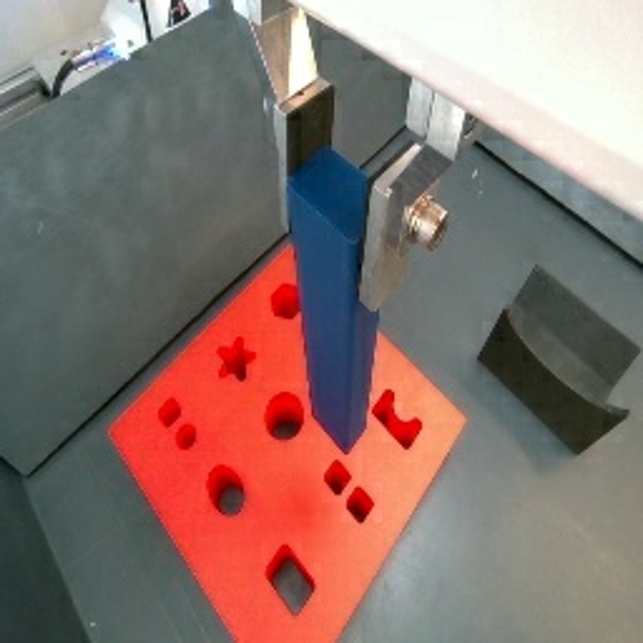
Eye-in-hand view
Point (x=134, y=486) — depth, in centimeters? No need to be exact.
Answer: 38cm.
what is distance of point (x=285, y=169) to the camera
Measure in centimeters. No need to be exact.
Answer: 14cm.
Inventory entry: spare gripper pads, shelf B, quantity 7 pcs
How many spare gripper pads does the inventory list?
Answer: The inventory lists 7 spare gripper pads.
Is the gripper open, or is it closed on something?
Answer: The gripper is closed on a long blue block.
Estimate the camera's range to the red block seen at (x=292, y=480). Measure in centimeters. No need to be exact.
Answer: 33cm.
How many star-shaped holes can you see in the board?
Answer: Just one.
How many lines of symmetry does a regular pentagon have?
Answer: A regular pentagon has five lines of symmetry.
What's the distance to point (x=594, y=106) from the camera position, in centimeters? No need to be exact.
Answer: 6cm.
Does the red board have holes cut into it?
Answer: Yes, it does.
